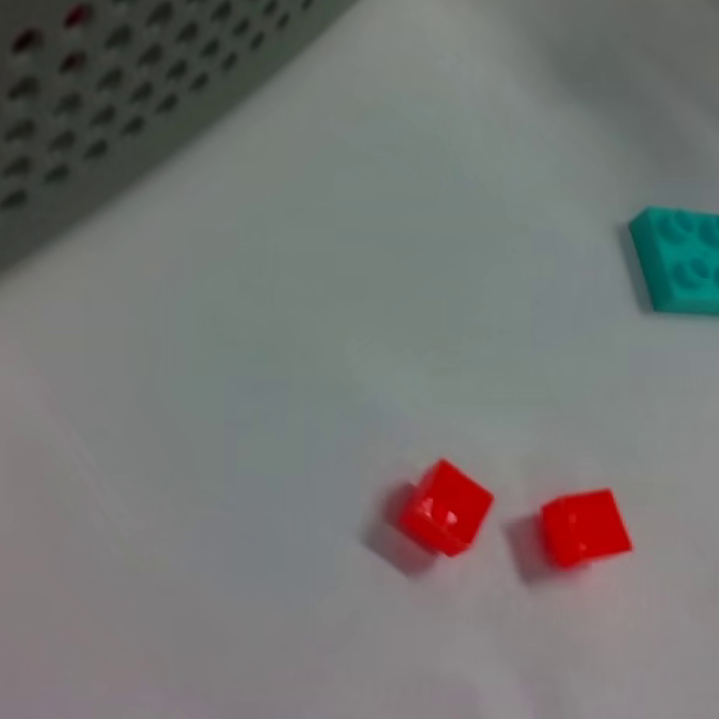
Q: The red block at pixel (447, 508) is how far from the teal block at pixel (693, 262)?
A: Just about 12.1 cm.
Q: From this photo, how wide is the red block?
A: It measures about 1.8 cm.
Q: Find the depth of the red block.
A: Estimated at 21.3 cm.
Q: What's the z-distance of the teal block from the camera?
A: It's roughly 27.7 cm from the lens.
